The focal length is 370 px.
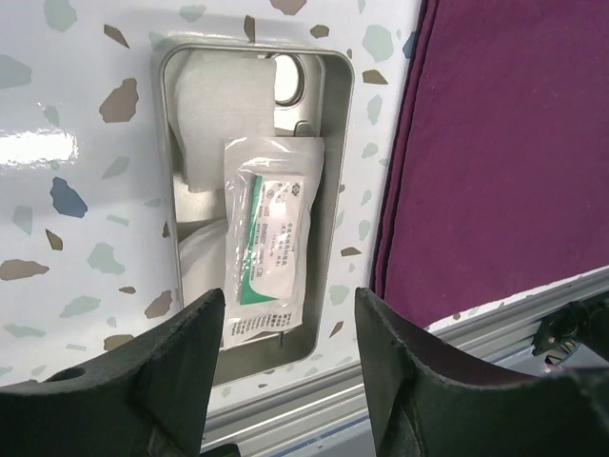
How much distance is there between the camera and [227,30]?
0.17 m

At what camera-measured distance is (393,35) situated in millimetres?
203

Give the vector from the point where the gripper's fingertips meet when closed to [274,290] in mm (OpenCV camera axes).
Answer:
(-14, 12, 80)

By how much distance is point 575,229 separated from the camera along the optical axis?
1.285 feet

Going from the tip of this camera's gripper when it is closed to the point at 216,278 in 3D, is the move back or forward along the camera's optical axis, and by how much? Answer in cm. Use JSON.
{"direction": "forward", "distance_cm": 6.9}

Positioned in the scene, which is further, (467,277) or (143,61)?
(467,277)

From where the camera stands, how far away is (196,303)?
0.13m

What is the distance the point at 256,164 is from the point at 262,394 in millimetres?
211

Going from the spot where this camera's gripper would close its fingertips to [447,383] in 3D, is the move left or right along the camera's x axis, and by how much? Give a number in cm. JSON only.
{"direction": "right", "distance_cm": 3.0}

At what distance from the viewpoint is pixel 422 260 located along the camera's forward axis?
12.00 inches

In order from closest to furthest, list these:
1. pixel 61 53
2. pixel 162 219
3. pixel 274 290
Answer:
pixel 61 53 → pixel 162 219 → pixel 274 290

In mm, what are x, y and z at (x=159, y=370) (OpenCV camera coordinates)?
(-33, 30, 80)

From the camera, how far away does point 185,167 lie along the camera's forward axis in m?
0.18

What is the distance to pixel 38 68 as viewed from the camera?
14.6 cm

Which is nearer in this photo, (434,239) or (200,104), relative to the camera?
(200,104)

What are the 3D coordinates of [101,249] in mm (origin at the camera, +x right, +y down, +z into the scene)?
(-109, 10, 192)

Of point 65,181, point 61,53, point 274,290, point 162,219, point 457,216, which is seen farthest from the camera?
point 457,216

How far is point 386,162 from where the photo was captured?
0.24 metres

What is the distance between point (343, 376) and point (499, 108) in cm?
26.3

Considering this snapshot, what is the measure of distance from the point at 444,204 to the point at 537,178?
10.4 cm

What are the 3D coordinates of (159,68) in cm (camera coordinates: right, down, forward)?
(-5.8, -6.2, 14.0)

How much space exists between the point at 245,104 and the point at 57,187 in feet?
0.31

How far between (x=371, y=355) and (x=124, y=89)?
150 millimetres

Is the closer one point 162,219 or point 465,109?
point 162,219

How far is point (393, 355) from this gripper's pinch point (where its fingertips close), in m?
0.07

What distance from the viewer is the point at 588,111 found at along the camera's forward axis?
0.30 metres

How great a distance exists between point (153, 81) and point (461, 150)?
20.3cm
